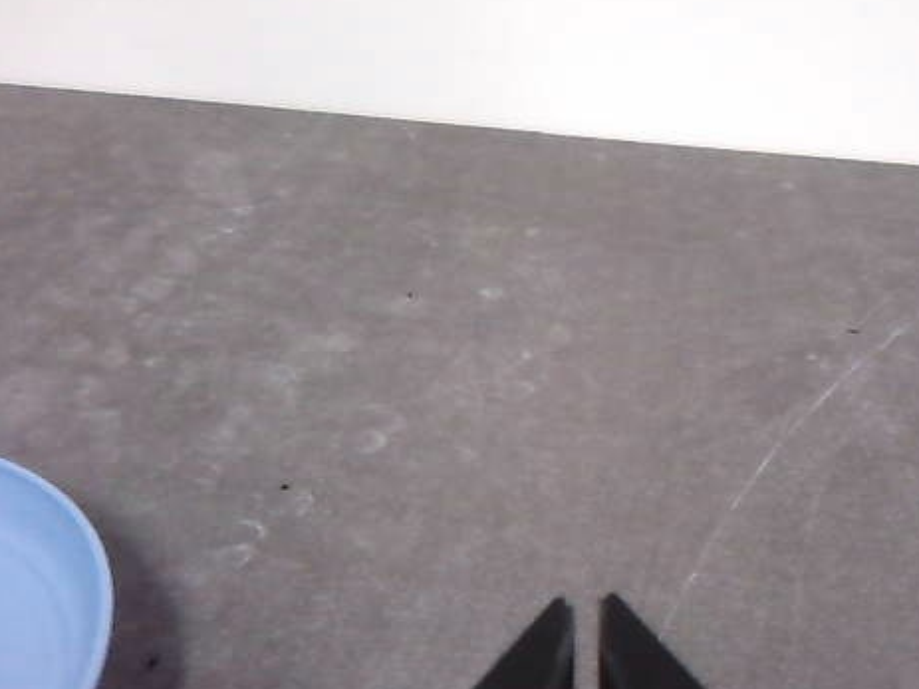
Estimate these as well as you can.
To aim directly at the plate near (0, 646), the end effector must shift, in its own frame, down.
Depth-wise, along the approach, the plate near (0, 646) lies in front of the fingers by 10.4cm.
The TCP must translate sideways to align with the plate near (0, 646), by 16.1cm left.
